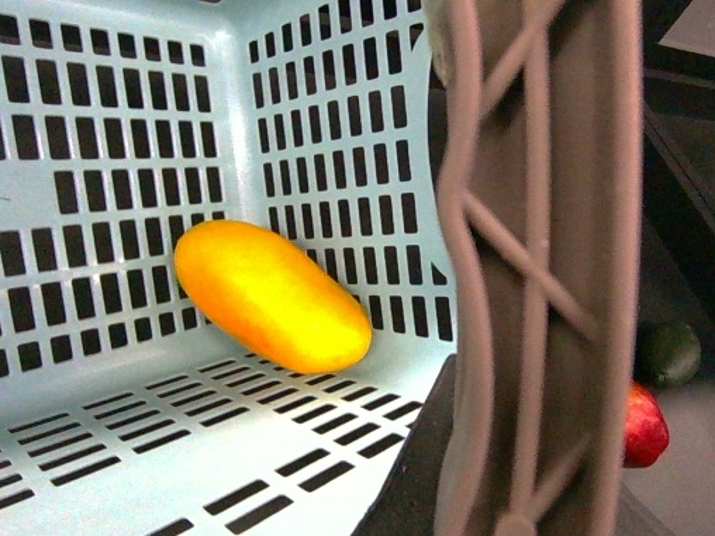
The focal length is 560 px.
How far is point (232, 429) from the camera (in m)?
0.253
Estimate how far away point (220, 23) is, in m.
0.328
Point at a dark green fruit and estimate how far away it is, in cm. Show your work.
Pixel: (669, 352)
Endpoints: (667, 322), (667, 387)
Span in pixels = 387 - 322 = 65 px
Physical span ≈ 7.7 cm
Distance from the camera = focal length · physical span / span in pixels = 560 · 7.7 / 65 = 66.3 cm
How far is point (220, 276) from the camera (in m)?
0.302
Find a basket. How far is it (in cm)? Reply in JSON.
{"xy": [178, 72], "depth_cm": 31.8}
